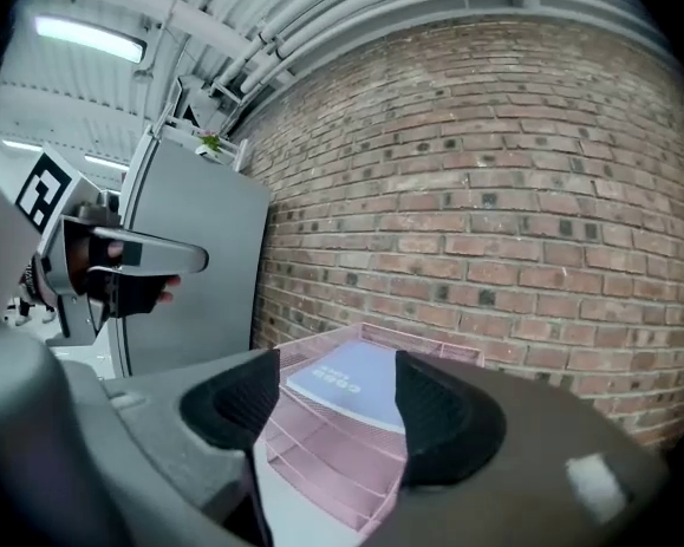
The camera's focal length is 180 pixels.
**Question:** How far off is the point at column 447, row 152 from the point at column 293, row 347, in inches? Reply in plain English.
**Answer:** The distance separating the point at column 293, row 347 and the point at column 447, row 152 is roughly 24.1 in.

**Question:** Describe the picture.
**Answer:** A wide-angle view past a gripper's dark fingertips shows a pink mesh tray holding a pale blue notebook-like item by a brick wall, with a second hand-held gripper and a grey cabinet-like panel on the left.

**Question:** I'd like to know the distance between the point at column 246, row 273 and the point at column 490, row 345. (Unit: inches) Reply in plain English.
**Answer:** The distance from the point at column 246, row 273 to the point at column 490, row 345 is 32.8 in.

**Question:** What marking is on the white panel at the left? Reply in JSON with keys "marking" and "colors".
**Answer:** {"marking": "square fiducial marker", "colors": ["black", "white"]}

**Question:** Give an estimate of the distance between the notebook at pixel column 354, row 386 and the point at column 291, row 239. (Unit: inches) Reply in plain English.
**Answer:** Straight-line distance, the notebook at pixel column 354, row 386 to the point at column 291, row 239: 24.0 in.

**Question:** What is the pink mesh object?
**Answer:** It is a wire mesh basket or tray.

